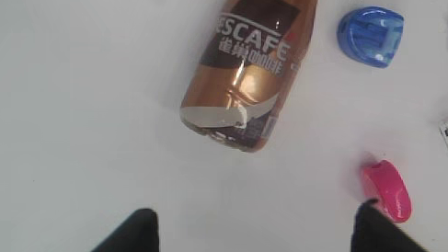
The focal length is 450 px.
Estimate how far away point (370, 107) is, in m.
0.320
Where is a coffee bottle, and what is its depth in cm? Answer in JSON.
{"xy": [248, 54], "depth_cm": 24.7}
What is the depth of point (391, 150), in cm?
32.8
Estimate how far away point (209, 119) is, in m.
0.252
